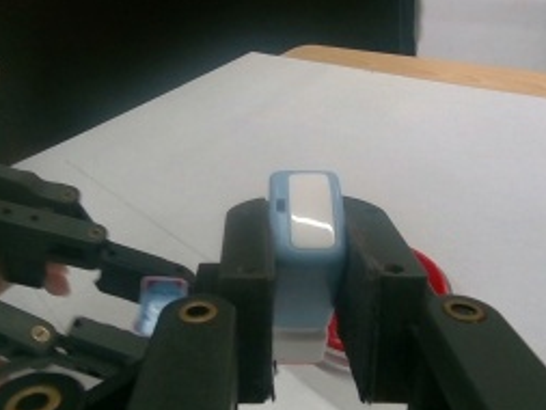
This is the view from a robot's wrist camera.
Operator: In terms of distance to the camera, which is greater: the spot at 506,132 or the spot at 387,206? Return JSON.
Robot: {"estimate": "spot at 506,132"}
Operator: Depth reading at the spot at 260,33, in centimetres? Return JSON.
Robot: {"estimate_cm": 117.4}
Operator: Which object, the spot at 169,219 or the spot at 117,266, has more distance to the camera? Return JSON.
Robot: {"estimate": "spot at 169,219"}
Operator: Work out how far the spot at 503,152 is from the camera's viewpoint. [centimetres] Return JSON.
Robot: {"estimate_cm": 34.0}
